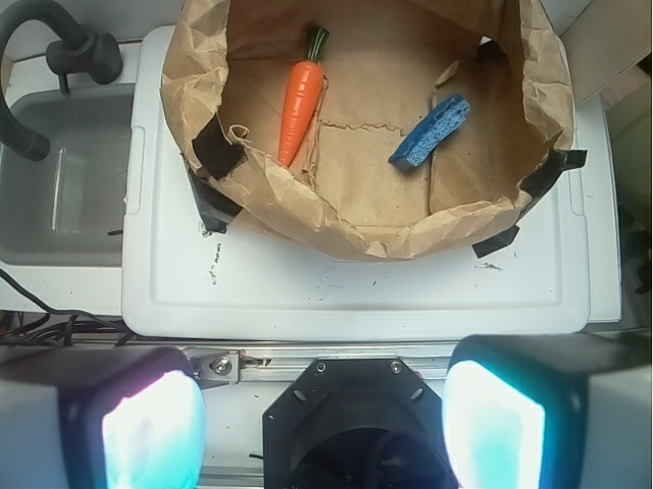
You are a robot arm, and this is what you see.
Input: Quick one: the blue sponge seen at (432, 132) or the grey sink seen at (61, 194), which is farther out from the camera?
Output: I'd go with the grey sink.
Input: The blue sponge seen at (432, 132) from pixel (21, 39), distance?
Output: Just about 42.2 centimetres.
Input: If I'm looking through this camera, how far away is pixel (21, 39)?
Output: Approximately 30.8 centimetres.
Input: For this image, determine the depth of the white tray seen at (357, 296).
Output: Maybe 28.7 centimetres.
